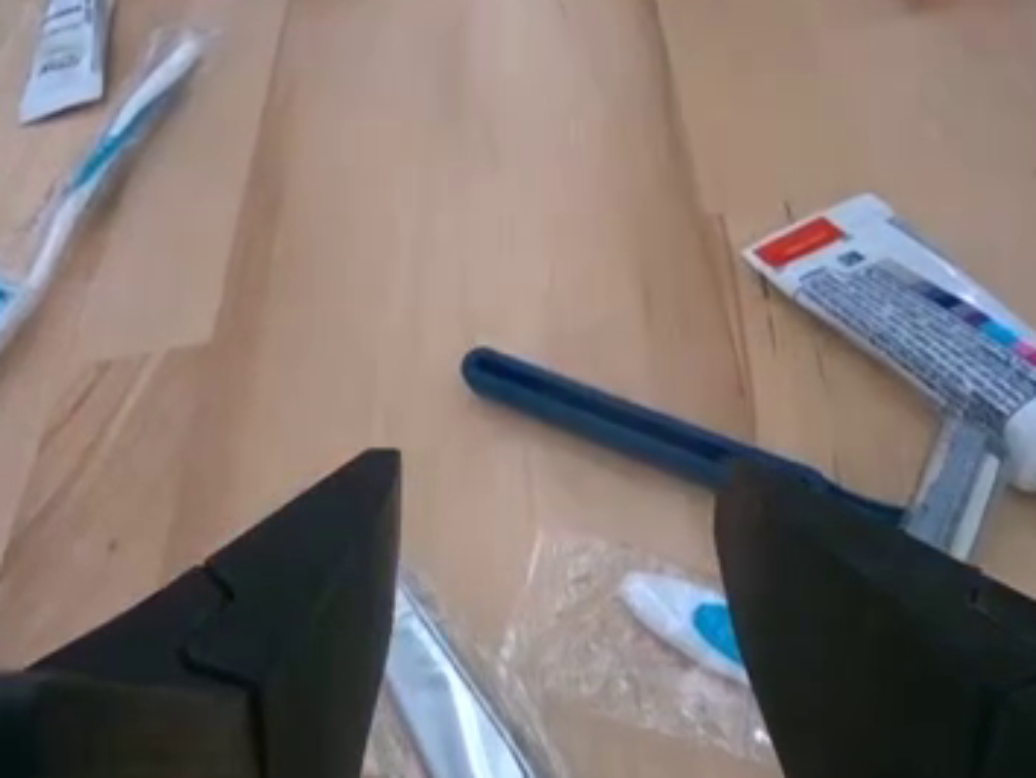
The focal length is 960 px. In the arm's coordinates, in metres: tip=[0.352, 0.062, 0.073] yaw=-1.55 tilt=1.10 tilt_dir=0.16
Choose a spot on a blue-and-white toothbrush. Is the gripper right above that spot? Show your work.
Blue-and-white toothbrush: pixel (59, 209)
Spot straight below the gripper: (668, 733)
Offset right in the picture ≈ -0.174 m
Offset up in the picture ≈ 0.175 m
Picture right, in the arm's axes = (cos(yaw), sin(yaw)) = (cos(-1.55), sin(-1.55)) = (0.021, -1.000)
Picture up, in the arm's axes = (-sin(yaw), cos(yaw)) = (1.000, 0.021)
Move = offset right × picture right + offset up × picture up = -0.174 × (0.021, -1.000) + 0.175 × (1.000, 0.021) = (0.171, 0.178) m
New position = tip + move = (0.352, 0.062) + (0.171, 0.178) = (0.523, 0.240) m
Length of the move = √(0.171² + 0.178²) = 0.247 m
Lined up (within 0.02 m)? 0.247 ≥ 0.02, so no
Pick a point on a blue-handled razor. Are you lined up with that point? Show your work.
Blue-handled razor: pixel (642, 419)
Spot straight below the gripper: (668, 733)
Offset right in the picture ≈ 0.002 m
Offset up in the picture ≈ 0.063 m
Picture right, in the arm's axes = (cos(yaw), sin(yaw)) = (cos(-1.55), sin(-1.55)) = (0.021, -1.000)
Picture up, in the arm's axes = (-sin(yaw), cos(yaw)) = (1.000, 0.021)
Move = offset right × picture right + offset up × picture up = 0.002 × (0.021, -1.000) + 0.063 × (1.000, 0.021) = (0.063, -0.001) m
New position = tip + move = (0.352, 0.062) + (0.063, -0.001) = (0.415, 0.061) m
Length of the move = √(0.063² + (-0.001)²) = 0.063 m
Lined up (within 0.02 m)? 0.063 ≥ 0.02, so no
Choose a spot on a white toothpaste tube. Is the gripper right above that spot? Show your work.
White toothpaste tube: pixel (958, 367)
Spot straight below the gripper: (668, 733)
Offset right in the picture ≈ 0.065 m
Offset up in the picture ≈ 0.059 m
Picture right, in the arm's axes = (cos(yaw), sin(yaw)) = (cos(-1.55), sin(-1.55)) = (0.021, -1.000)
Picture up, in the arm's axes = (-sin(yaw), cos(yaw)) = (1.000, 0.021)
Move = offset right × picture right + offset up × picture up = 0.065 × (0.021, -1.000) + 0.059 × (1.000, 0.021) = (0.060, -0.064) m
New position = tip + move = (0.352, 0.062) + (0.060, -0.064) = (0.412, -0.002) m
Length of the move = √(0.060² + (-0.064)²) = 0.088 m
Lined up (within 0.02 m)? 0.088 ≥ 0.02, so no
